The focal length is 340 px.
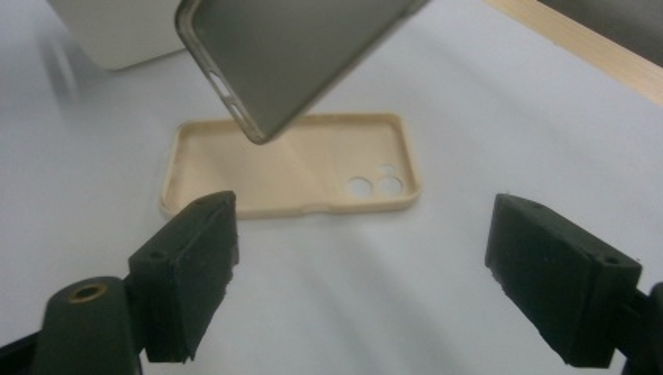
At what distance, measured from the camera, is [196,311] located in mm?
74

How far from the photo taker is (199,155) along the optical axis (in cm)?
24.3

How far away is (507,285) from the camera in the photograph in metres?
0.087

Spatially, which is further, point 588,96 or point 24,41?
point 24,41

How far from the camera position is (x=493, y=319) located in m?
0.186

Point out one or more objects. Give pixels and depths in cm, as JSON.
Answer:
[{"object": "dark case", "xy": [290, 53], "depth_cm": 15.1}, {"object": "beige case", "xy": [290, 167], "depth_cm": 23.9}]

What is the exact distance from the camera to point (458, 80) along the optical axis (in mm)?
293

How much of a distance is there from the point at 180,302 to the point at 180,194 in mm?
174

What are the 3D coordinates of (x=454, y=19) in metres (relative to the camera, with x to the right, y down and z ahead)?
(0.124, -0.170, 0.342)

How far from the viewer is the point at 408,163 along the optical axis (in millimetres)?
240

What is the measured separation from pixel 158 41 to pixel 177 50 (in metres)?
0.018

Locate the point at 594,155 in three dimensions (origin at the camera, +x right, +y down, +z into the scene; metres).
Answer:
(0.195, -0.023, 0.249)

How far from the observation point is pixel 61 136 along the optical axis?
25.0cm

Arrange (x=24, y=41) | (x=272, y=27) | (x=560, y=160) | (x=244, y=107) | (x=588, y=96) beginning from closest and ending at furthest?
(x=272, y=27) → (x=244, y=107) → (x=560, y=160) → (x=588, y=96) → (x=24, y=41)

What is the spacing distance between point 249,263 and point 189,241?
13.4 cm

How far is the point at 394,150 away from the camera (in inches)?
9.79

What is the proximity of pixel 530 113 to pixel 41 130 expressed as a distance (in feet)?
1.245

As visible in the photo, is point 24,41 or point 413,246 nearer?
point 413,246
